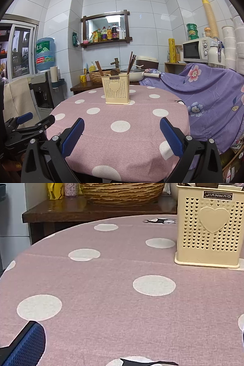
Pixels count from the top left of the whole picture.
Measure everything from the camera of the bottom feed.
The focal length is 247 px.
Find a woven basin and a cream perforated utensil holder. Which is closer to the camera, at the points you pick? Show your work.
Woven basin: pixel (122, 185), depth ~ 90.2 cm
Cream perforated utensil holder: pixel (212, 231), depth ~ 44.9 cm
Comparison: 44.9 < 90.2
Answer: cream perforated utensil holder
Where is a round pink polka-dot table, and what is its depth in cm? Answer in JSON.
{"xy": [186, 301], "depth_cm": 36.2}
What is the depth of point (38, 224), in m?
0.984
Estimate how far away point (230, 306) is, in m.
0.350
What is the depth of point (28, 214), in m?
0.882
